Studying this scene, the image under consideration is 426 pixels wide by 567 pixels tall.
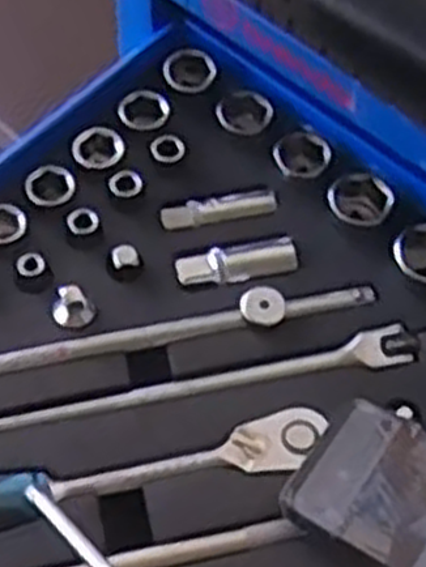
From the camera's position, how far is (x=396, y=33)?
0.50 metres

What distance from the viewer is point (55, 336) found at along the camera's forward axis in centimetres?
52.7

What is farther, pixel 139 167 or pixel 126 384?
pixel 139 167

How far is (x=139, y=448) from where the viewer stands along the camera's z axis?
497 mm

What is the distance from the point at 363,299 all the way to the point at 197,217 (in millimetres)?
102

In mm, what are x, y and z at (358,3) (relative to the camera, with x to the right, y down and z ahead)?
(70, -135, 508)

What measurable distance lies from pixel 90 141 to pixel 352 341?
0.612 feet

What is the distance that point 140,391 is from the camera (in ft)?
1.69

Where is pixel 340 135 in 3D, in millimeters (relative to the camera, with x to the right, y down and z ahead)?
(71, -83, 582)

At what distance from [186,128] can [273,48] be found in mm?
69

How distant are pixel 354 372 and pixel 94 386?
5.25 inches

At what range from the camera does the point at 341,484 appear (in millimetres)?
476

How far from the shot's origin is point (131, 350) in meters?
0.53

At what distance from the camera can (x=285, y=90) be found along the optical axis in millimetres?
592

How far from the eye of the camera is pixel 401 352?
53.1 centimetres

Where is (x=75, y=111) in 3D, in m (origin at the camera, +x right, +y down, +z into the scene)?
(-0.077, -0.096, 0.584)

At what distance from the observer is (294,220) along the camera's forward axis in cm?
57.0

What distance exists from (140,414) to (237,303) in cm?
8.0

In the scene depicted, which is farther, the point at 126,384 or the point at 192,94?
the point at 192,94

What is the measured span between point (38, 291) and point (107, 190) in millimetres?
72

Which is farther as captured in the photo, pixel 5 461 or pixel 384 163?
pixel 384 163
